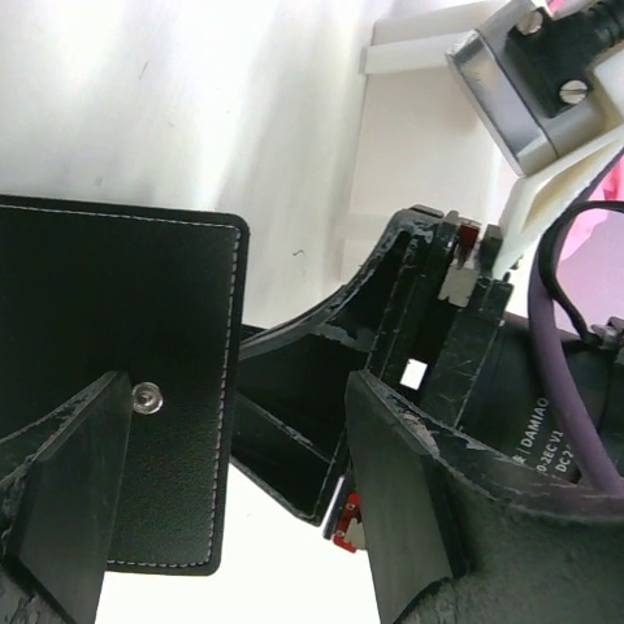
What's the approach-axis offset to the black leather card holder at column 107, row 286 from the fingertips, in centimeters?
2.2 centimeters
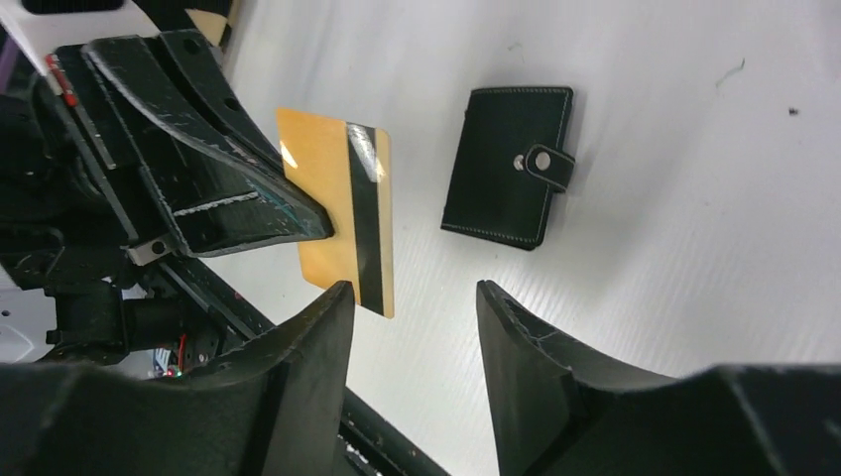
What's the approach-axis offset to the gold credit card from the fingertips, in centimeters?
4.5 centimeters
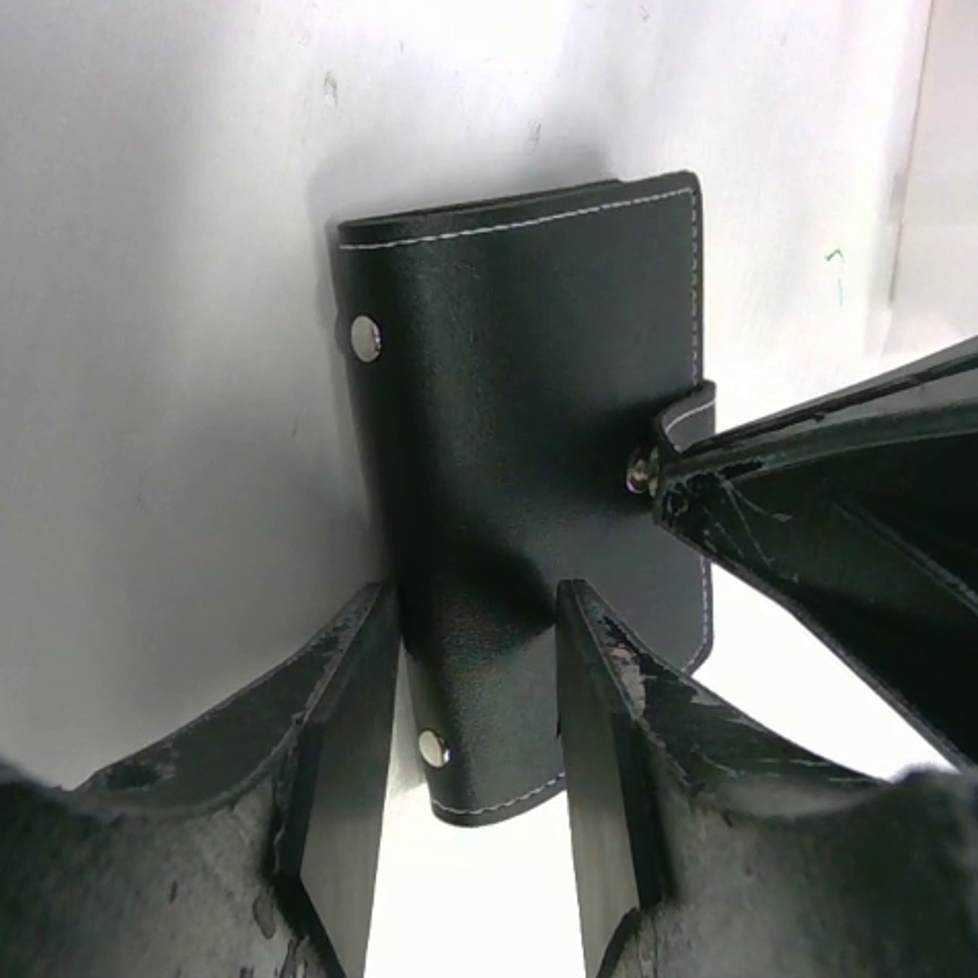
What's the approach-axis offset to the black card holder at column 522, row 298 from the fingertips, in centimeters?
3.2 centimeters
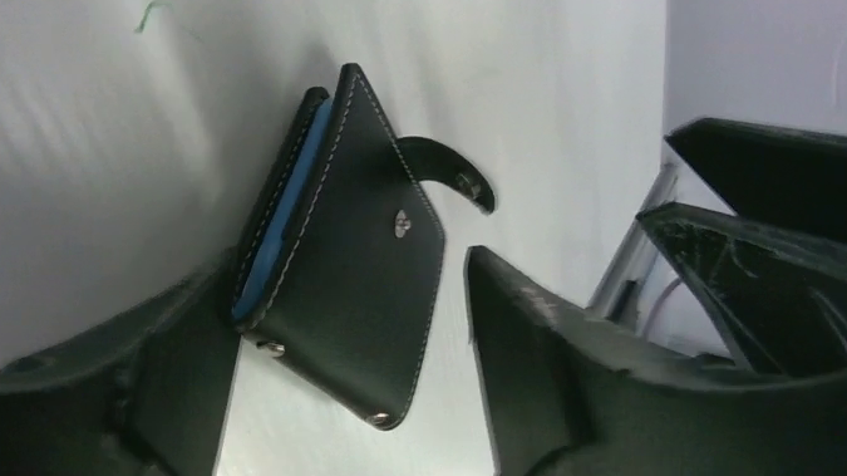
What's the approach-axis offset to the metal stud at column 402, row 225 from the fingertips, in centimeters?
2.0 centimeters
